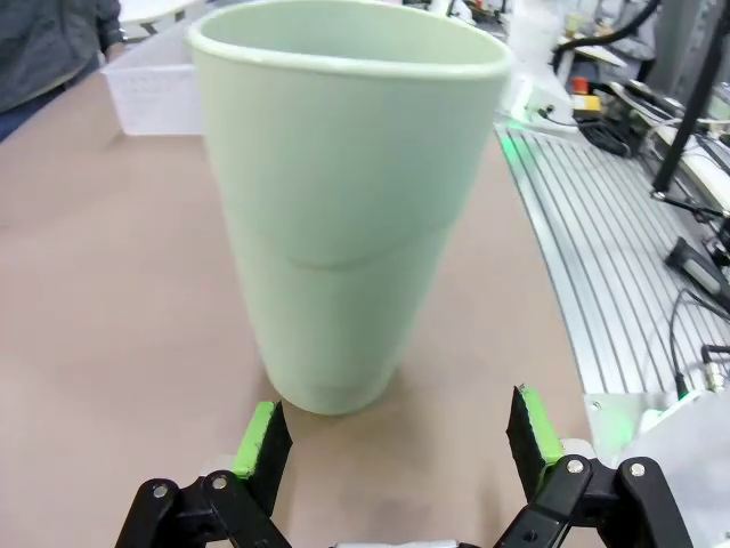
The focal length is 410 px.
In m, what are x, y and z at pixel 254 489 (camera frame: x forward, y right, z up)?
(0.097, -0.031, -0.051)

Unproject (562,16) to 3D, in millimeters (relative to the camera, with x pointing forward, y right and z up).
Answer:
(630, 379, 554)

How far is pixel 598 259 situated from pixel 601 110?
1.824 feet

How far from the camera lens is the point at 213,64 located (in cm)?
7.3

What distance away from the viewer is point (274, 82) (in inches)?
2.73

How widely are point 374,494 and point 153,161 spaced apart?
318 millimetres

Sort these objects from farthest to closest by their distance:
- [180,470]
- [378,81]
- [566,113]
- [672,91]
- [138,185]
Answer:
1. [672,91]
2. [566,113]
3. [138,185]
4. [180,470]
5. [378,81]

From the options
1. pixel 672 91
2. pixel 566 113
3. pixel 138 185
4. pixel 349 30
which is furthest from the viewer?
pixel 672 91

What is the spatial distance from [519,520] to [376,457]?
4.48 inches

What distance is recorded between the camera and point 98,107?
386 millimetres

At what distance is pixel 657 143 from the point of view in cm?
74.7

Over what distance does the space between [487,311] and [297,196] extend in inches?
7.21

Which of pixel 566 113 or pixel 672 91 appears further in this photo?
pixel 672 91

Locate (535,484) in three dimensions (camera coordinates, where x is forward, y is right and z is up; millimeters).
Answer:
(100, 45, -53)

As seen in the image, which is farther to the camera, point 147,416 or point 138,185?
point 138,185

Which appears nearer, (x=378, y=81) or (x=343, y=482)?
(x=378, y=81)

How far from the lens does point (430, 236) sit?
0.114m

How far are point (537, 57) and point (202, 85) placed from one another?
0.825 meters

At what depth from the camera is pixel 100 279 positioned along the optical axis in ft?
0.742

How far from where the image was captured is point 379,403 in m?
0.200

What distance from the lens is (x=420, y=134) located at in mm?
80

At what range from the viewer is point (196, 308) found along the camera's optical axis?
223 mm

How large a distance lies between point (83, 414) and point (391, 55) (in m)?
0.219
